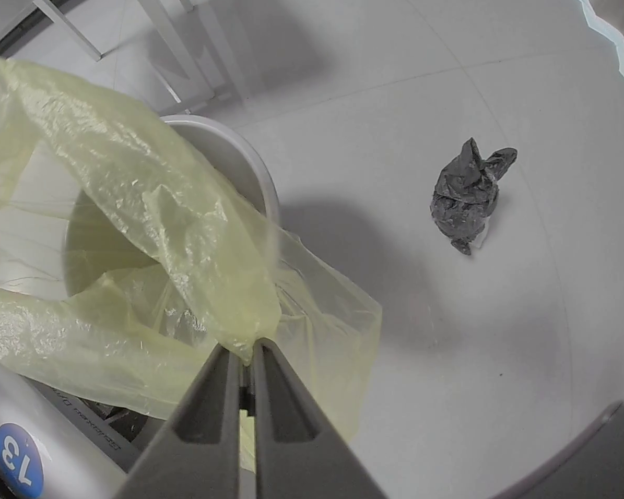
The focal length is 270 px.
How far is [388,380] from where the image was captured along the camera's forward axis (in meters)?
0.409

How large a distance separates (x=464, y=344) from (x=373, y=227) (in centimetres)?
23.5

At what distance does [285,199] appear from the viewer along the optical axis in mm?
444

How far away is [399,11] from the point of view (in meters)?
0.482

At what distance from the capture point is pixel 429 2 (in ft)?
1.581

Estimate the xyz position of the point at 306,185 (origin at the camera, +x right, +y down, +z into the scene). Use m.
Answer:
(-0.007, -0.105, 0.445)

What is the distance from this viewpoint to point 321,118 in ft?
1.500

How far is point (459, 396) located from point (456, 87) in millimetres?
533

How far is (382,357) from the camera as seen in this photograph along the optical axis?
1.352 feet

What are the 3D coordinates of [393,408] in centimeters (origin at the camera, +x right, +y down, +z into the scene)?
(13.4, 24.6, 40.4)

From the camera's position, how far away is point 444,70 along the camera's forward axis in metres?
0.458

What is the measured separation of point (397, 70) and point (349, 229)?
33.0cm

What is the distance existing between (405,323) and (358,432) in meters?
0.184

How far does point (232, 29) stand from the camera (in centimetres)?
49.9

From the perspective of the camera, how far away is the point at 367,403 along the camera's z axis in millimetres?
406

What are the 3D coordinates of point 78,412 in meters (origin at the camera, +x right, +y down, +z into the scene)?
(-0.269, 0.221, 0.236)

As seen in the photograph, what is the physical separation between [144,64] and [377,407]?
896 mm

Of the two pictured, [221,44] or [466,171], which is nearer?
[466,171]

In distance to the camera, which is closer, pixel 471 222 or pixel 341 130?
pixel 471 222

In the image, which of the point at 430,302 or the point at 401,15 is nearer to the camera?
the point at 430,302

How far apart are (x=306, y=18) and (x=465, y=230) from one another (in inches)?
22.02
